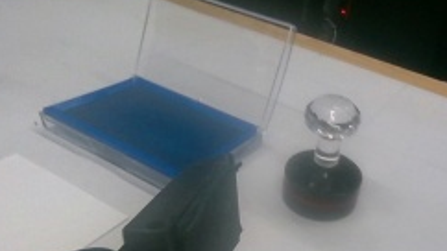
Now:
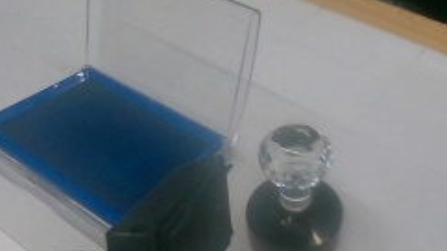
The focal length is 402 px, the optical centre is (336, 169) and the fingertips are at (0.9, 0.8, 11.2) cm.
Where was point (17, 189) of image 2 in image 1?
[82, 159]
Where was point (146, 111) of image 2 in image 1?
[191, 107]
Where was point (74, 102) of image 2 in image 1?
[128, 99]
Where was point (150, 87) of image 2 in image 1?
[191, 92]
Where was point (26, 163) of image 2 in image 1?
[92, 136]
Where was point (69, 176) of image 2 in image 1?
[131, 145]
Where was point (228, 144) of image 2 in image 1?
[260, 133]
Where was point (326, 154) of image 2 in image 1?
[356, 115]
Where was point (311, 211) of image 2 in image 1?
[336, 171]
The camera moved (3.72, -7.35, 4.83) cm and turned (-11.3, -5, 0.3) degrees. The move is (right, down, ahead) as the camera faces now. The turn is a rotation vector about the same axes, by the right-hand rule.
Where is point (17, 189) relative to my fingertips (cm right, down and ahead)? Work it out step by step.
Match in image 1: (82, 159)
Lens distortion: small
With the camera's turn undone = (82, 159) rotated by (11.3, 5, -0.3) degrees = (123, 82)
Disparity in y = 82 − 189 = -107 px
Pixels from centre = 82 − 169 = -87 px
Depth = (focal length × move down − pixels from centre × move ahead) ÷ disparity = (402 × (-7.35) − (-87) × 4.83) ÷ (-107) = (-2954.7 − (-420.21)) ÷ (-107) = -2534.49 ÷ (-107) = 23.7 cm
Right of the camera ≈ -19.0 cm
Down from the camera ≈ 1.2 cm
From the fingertips = (right, down, depth) − fingertips = (-19.0, 1.2, 23.7) − (0.9, 0.8, 11.2) = (-19.9, 0.4, 12.5) cm
Would closing now pinch that exact spot? no
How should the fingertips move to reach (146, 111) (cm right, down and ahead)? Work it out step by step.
Match in image 1: (191, 107)
Lens distortion: small
With the camera's turn undone = (191, 107) rotated by (11.3, 5, -0.3) degrees = (223, 26)
Disparity in y = 26 − 111 = -85 px
Pixels from centre = 26 − 169 = -143 px
Depth = (focal length × move down − pixels from centre × move ahead) ÷ disparity = (402 × (-7.35) − (-143) × 4.83) ÷ (-85) = (-2954.7 − (-690.69)) ÷ (-85) = -2264.01 ÷ (-85) = 26.6 cm
Right of the camera = (x − centre x) × depth ÷ focal length = (146 − 336) × 26.6 ÷ 402 = -12.6 cm
Down from the camera = (y − centre y) × depth ÷ focal length = (111 − 169) × 26.6 ÷ 402 = -3.8 cm
From the fingertips = (right, down, depth) − fingertips = (-12.6, -3.8, 26.6) − (0.9, 0.8, 11.2) = (-13.5, -4.6, 15.4) cm
Would closing now pinch that exact spot? no
